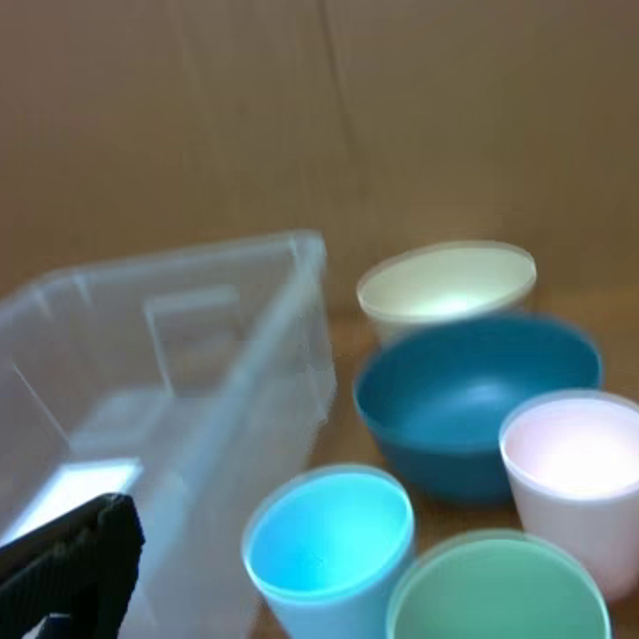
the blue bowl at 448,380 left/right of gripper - Right.
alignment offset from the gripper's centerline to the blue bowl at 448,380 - 33 mm to the right, then 170 mm down.
